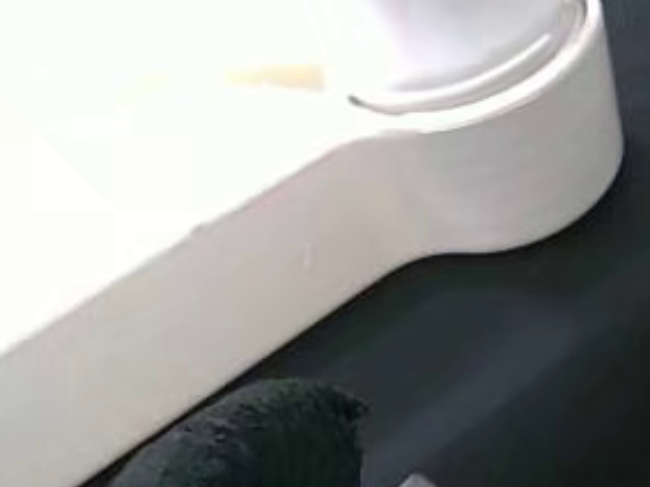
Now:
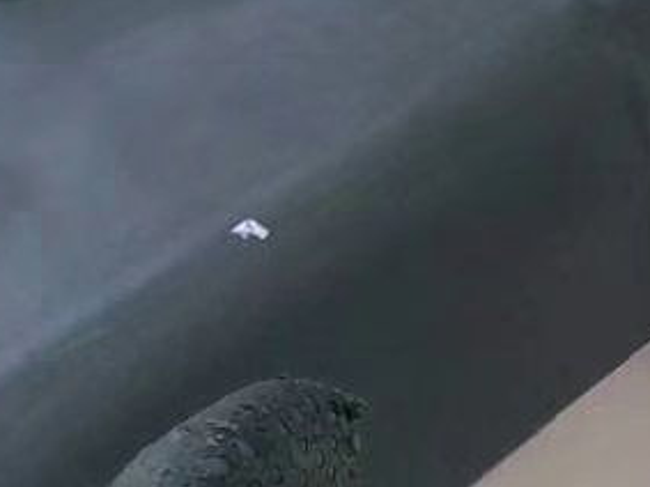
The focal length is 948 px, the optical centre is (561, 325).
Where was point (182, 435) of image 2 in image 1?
on the gripper
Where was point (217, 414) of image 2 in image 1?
on the gripper
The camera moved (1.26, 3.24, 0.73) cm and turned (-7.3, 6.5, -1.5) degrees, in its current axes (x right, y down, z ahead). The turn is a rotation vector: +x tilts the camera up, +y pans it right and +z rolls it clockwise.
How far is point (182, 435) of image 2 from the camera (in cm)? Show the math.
Same point in image 1: it moves with the camera, so can't triangulate
Estimated depth ≈ 7.9 cm
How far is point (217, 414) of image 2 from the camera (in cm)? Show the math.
Same point in image 1: it moves with the camera, so can't triangulate
Estimated depth ≈ 8.4 cm
